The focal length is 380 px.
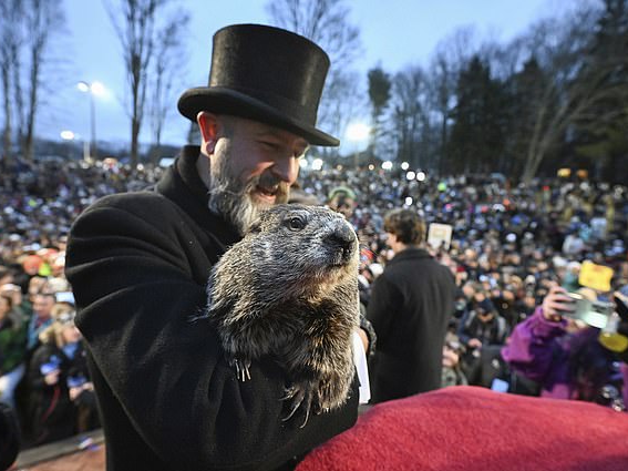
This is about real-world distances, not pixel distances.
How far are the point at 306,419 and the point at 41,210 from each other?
23.5m

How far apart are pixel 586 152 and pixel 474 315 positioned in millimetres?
36384

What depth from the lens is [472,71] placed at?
39.5 meters

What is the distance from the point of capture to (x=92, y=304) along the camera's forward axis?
116 cm

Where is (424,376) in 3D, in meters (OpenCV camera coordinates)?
(1.00, 1.28, 3.50)

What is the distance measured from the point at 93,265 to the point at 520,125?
140ft

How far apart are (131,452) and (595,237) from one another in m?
24.0

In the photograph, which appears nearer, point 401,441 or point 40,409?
point 401,441

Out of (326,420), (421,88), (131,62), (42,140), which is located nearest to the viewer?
(326,420)

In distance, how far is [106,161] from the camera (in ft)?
137

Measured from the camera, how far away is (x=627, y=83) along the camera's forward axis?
3059 centimetres

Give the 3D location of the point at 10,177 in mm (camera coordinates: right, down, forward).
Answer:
(-19317, -3666, 23603)

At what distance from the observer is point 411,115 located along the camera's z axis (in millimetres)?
43084

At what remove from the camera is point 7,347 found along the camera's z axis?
4690 millimetres

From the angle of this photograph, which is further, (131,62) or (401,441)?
(131,62)

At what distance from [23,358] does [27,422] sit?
82 centimetres

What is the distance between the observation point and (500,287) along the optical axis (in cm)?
1040

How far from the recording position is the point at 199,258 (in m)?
1.51

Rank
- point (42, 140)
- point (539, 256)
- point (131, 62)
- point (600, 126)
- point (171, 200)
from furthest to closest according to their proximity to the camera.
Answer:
point (42, 140)
point (600, 126)
point (131, 62)
point (539, 256)
point (171, 200)

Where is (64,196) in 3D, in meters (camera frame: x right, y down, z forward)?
(-15.40, -2.40, 23.02)

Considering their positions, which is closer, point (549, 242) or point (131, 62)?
point (549, 242)

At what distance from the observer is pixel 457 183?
3116 centimetres

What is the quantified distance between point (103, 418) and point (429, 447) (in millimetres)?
1138
